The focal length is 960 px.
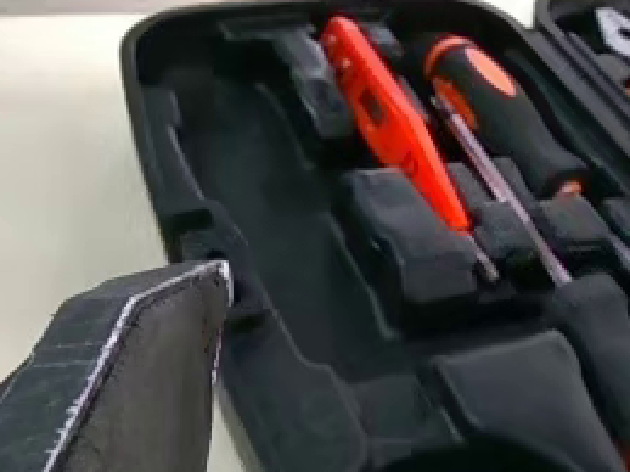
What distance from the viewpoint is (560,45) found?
333 millimetres

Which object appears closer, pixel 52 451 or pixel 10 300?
pixel 52 451

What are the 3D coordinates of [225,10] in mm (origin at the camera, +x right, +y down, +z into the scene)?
(-28, -74, 326)

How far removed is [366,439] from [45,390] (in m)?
0.142

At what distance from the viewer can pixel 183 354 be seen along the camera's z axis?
0.292 feet

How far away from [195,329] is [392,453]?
0.119 m

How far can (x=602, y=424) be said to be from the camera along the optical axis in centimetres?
21.1

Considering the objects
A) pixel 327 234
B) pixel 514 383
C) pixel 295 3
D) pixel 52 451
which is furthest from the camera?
pixel 295 3

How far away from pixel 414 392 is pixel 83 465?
16.3cm

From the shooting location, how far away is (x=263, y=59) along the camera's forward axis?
0.330 meters

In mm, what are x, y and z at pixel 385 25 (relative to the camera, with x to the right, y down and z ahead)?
(26, -76, 348)

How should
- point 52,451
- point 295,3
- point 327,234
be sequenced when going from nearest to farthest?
point 52,451
point 327,234
point 295,3

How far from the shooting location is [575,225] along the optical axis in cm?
26.3

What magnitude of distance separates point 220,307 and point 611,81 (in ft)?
0.801

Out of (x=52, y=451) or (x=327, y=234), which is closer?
(x=52, y=451)

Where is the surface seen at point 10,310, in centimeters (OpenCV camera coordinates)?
(-7.5, 1.9, 25.5)

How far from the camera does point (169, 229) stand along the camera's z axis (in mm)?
249

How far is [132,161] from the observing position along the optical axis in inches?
12.09

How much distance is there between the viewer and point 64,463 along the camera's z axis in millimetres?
63

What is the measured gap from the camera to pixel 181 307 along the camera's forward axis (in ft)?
0.298

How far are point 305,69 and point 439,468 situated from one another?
0.155 meters

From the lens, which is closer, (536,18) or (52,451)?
(52,451)

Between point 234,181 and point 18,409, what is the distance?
8.81 inches
